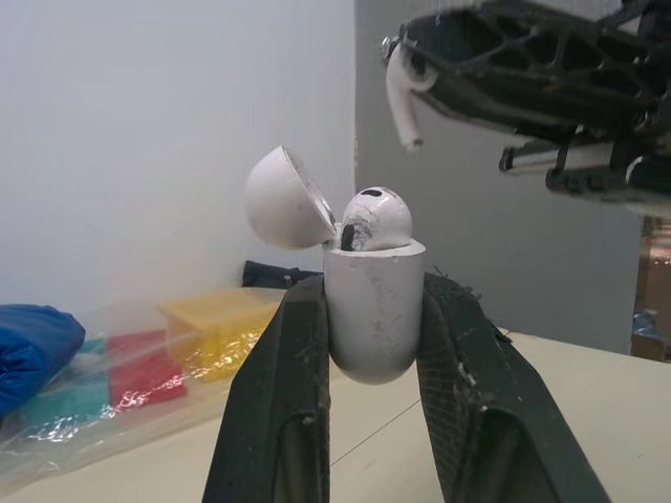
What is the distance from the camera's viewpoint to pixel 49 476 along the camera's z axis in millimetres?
321

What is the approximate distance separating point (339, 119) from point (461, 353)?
86.1 centimetres

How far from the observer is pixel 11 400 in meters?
0.338

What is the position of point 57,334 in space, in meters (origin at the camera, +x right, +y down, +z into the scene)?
(-0.276, 0.079, 0.399)

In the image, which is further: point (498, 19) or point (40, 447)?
point (40, 447)

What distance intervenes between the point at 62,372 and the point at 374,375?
45.4 cm

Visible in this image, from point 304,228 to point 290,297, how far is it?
1.4 centimetres

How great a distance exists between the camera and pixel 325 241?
0.083 metres

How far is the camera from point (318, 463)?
6.2 cm

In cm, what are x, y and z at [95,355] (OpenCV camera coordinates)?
(-28.0, 11.7, 47.0)

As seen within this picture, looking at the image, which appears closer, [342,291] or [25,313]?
[342,291]

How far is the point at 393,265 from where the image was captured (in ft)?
0.249

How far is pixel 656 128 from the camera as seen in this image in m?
0.101

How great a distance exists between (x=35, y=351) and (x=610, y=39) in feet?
1.432

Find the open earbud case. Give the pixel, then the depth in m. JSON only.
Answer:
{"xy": [374, 321], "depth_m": 0.078}

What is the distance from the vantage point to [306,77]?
0.803 meters

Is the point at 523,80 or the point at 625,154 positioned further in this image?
the point at 625,154

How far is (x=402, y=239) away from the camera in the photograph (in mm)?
80
